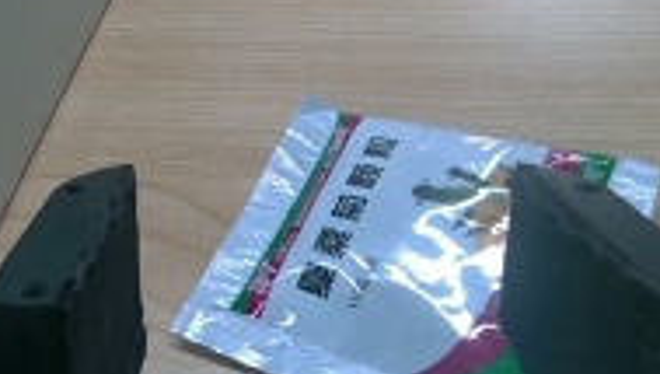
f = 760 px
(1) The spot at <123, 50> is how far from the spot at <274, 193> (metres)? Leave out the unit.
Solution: 0.079
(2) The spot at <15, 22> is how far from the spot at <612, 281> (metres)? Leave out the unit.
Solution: 0.165
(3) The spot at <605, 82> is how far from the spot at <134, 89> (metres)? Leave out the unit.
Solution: 0.126
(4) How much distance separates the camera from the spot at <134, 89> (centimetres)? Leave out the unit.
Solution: 21.5
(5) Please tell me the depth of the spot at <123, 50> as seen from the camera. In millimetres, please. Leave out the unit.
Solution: 225
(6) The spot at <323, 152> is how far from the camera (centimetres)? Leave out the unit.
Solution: 18.4
